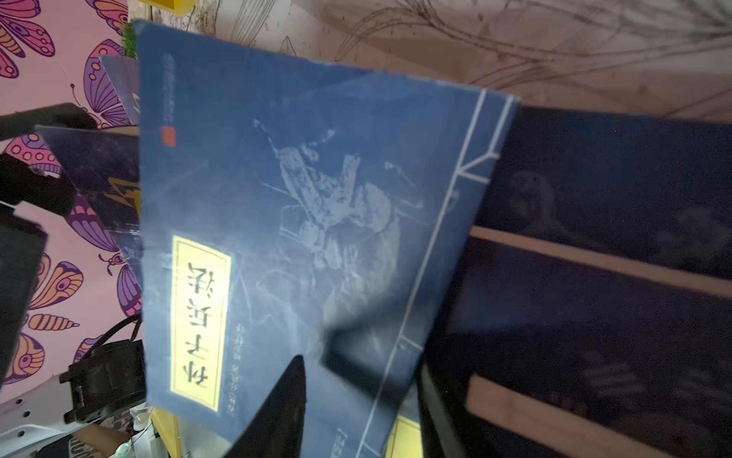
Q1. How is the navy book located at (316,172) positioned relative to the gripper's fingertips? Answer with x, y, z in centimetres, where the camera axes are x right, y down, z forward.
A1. (-1.3, -6.6, -1.0)

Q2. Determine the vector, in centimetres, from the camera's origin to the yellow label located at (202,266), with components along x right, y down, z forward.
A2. (-6.8, 1.8, 11.2)

